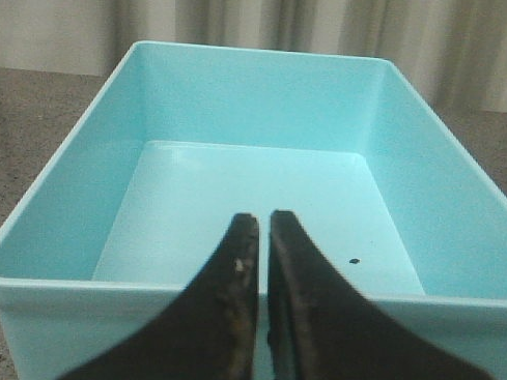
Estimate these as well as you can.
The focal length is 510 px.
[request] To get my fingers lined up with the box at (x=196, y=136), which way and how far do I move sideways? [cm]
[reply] left 6.0
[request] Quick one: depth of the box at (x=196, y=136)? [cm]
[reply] 50.4
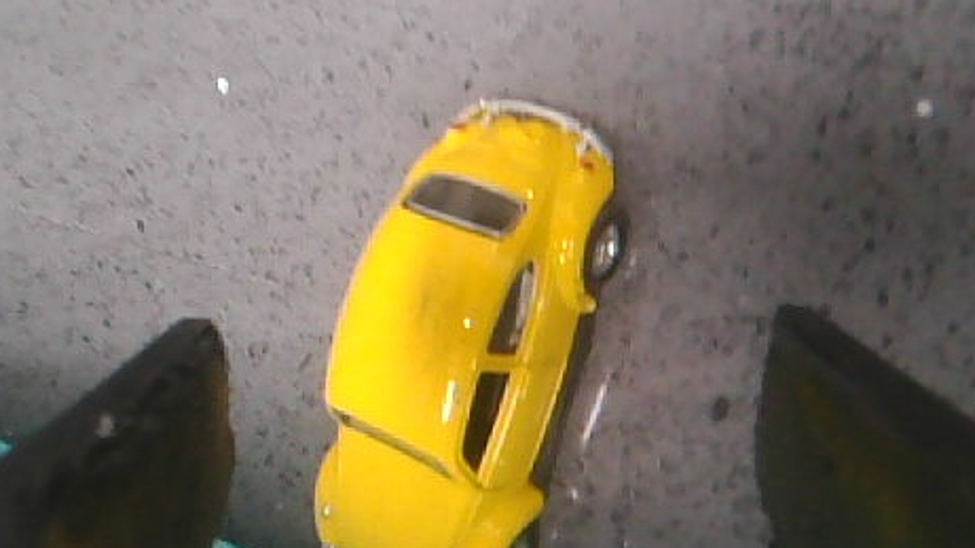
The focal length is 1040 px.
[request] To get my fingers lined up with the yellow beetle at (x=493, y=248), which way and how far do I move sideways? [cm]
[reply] right 0.4
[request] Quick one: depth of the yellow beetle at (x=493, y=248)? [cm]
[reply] 20.1
